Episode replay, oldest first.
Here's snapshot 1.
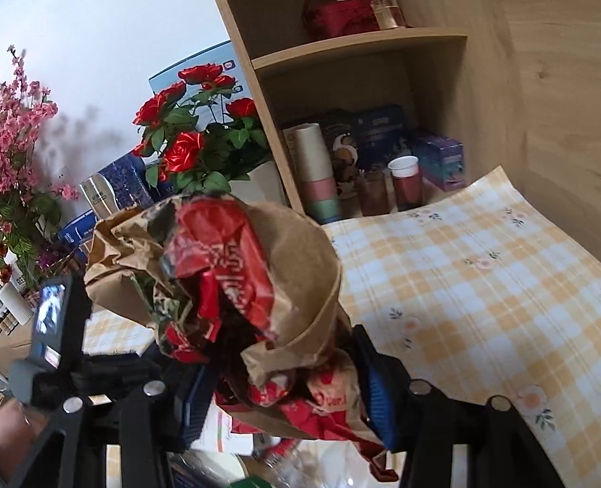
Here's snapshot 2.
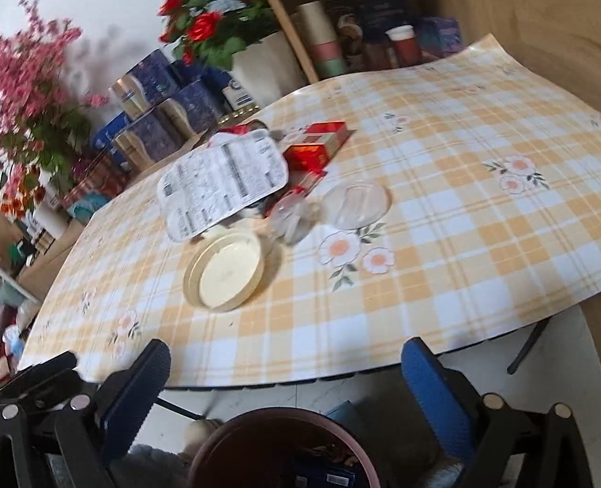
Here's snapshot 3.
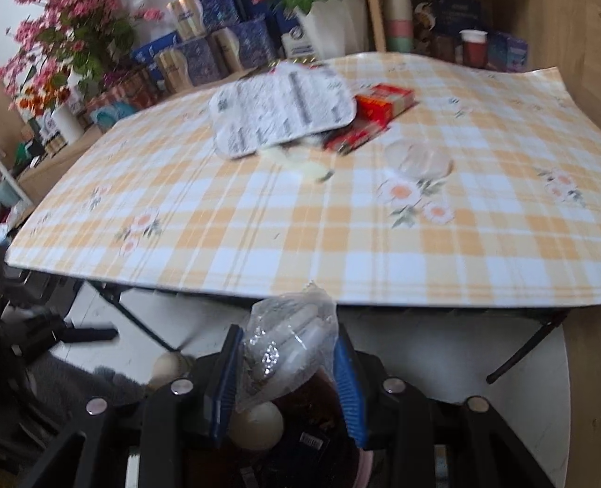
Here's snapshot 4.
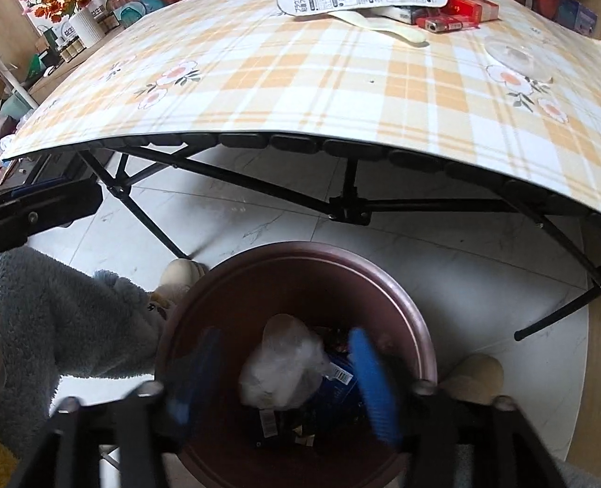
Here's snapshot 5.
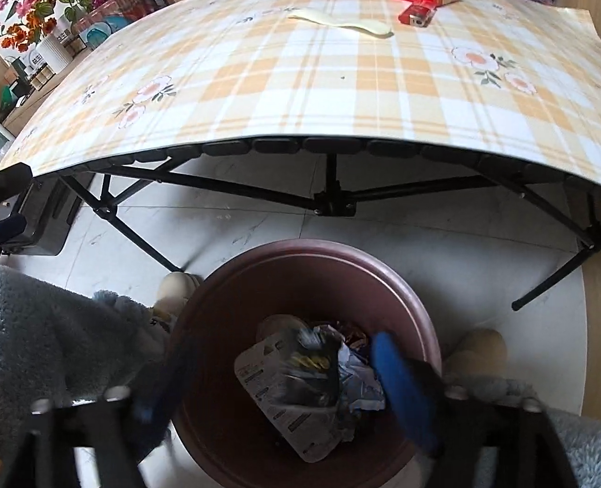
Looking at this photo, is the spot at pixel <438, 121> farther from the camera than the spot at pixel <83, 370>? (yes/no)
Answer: no
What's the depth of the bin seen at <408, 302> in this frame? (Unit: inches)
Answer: about 9.6 inches
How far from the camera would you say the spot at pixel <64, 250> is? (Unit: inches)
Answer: about 33.6 inches
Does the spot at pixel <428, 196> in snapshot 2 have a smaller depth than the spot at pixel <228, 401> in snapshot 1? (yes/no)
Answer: no
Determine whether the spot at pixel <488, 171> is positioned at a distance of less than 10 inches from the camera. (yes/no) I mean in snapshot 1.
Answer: no
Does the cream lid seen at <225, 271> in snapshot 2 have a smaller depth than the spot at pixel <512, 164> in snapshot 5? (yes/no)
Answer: no
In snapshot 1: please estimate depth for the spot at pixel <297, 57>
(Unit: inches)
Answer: about 16.0 inches
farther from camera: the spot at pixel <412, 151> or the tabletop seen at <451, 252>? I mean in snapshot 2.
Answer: the spot at pixel <412, 151>
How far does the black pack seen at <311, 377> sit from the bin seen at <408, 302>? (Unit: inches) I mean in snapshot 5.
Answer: about 6.7 inches
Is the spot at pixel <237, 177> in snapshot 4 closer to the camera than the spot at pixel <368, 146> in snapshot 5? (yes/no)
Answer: no
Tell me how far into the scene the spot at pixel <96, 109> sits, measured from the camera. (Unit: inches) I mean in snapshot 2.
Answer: about 35.2 inches
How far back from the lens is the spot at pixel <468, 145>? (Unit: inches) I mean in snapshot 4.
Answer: about 4.6 inches
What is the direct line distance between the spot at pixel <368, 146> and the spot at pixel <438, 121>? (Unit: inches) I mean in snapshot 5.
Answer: about 1.7 inches
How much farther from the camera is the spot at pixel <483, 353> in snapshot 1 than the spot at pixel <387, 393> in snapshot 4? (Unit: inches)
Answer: 7.2 inches
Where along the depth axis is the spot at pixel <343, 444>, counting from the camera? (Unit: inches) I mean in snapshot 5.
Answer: about 11.9 inches
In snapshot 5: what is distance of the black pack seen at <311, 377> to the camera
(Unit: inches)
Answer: about 13.2 inches
